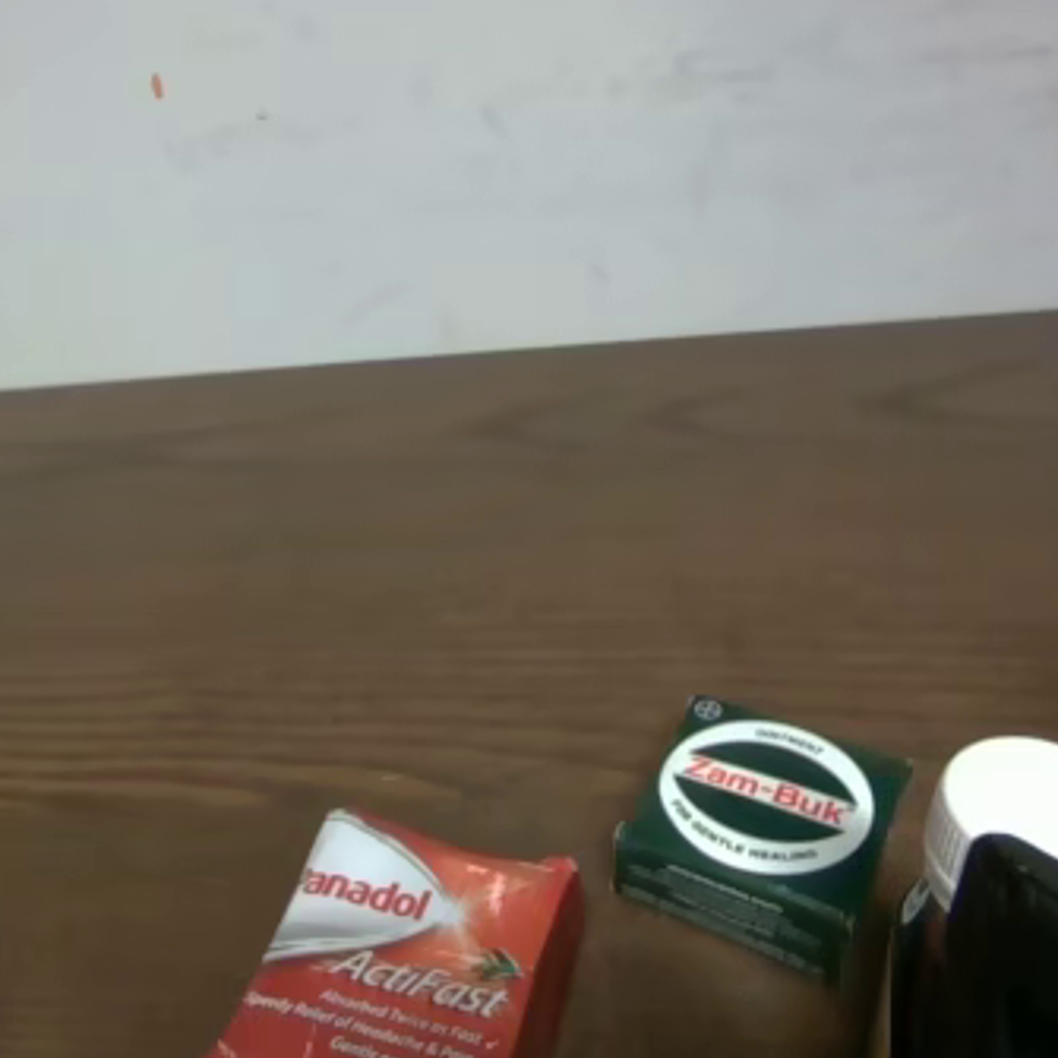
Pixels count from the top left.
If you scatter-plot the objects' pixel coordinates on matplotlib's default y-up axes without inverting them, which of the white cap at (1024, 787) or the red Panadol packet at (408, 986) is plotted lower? The white cap.
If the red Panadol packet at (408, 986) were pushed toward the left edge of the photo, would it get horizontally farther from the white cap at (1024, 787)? Yes.
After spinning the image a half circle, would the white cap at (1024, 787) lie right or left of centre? Left.
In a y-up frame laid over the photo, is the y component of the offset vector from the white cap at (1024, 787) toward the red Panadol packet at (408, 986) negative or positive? Negative.
